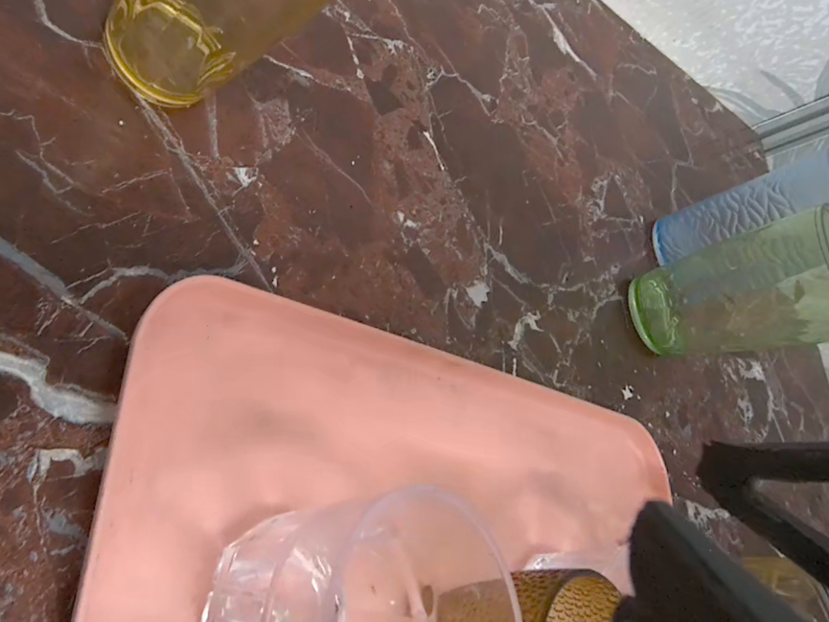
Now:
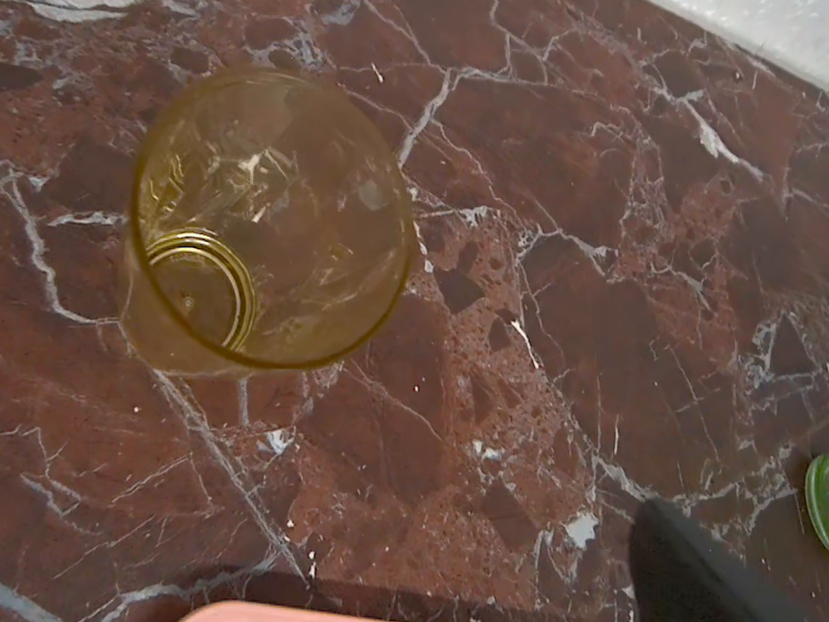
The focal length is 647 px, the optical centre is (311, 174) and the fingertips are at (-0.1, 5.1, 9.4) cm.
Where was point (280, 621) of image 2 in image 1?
[253, 303]
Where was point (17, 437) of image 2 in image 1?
[12, 119]
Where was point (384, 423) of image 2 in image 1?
[328, 182]
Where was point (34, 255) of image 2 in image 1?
out of view
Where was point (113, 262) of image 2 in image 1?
out of view
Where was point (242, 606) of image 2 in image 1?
[225, 281]
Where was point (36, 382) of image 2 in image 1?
[28, 78]
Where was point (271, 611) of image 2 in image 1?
[248, 291]
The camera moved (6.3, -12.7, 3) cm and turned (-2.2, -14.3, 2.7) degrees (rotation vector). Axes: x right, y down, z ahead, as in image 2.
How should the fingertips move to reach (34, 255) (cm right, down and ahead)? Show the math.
Match in image 1: out of view, so can't triangulate
Depth by eye ~ 28.6 cm
Right of the camera ~ -12.2 cm
Down from the camera ~ 3.4 cm
Offset = (right, down, depth) - fingertips = (-12.2, 3.4, 28.6) - (-0.1, 5.1, 9.4) = (-12.1, -1.7, 19.2) cm
Between the fingers? no
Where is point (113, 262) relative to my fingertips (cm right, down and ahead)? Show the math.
Match in image 1: out of view, so can't triangulate
Depth by eye ~ 29.7 cm
Right of the camera ~ -9.1 cm
Down from the camera ~ 3.8 cm
Offset = (right, down, depth) - fingertips = (-9.1, 3.8, 29.7) - (-0.1, 5.1, 9.4) = (-9.0, -1.3, 20.3) cm
Between the fingers? no
